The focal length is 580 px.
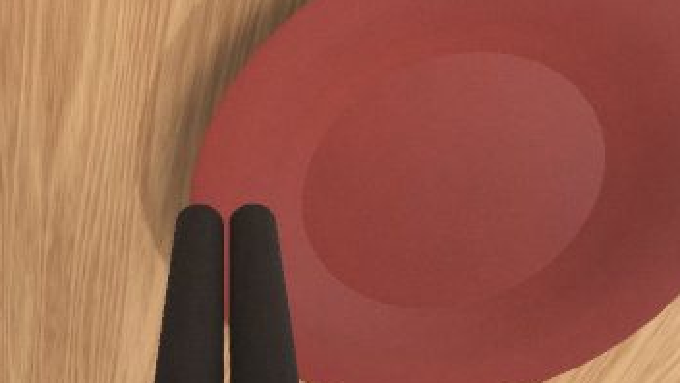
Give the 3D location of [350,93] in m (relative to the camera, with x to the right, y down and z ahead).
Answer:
(0.004, -0.043, 0.256)

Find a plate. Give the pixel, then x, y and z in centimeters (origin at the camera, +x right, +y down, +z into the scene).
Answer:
(487, 159), at (6.7, -1.5, 28.8)

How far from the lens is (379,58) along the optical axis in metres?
0.248

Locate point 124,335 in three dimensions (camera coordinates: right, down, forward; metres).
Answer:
(-0.121, 0.081, 0.316)

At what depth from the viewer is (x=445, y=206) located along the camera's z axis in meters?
0.299

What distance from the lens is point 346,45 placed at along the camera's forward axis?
0.774ft

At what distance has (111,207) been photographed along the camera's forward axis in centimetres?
27.1

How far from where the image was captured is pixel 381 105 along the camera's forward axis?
26.3cm

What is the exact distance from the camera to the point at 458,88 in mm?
266

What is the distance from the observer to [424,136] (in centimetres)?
27.6

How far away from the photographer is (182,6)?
0.228 m
